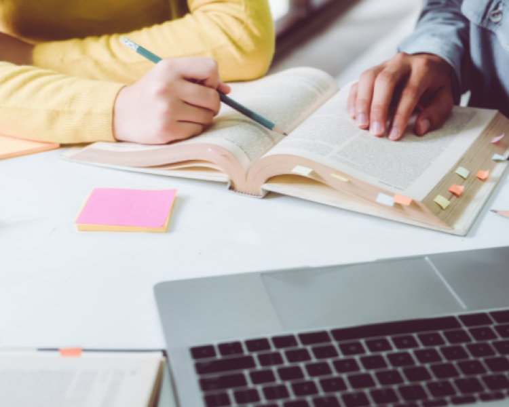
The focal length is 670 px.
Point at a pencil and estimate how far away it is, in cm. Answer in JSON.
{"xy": [222, 95], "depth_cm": 64.9}
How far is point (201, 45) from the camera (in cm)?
74.9
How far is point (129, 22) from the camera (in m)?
0.85
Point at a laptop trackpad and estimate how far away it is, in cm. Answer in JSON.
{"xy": [358, 294], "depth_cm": 47.6}
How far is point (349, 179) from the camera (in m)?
0.55
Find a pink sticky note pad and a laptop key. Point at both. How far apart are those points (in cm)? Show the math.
Pink sticky note pad: at (127, 207), depth ≈ 56.9 cm
Laptop key: at (395, 327), depth ≈ 44.8 cm
Offset in the image plane ≈ 21.6 cm
Depth offset = 56.9 − 44.8 = 12.1 cm
Distance = √(offset in the image plane² + depth offset²) = √(21.6² + 12.1²) = 24.8 cm
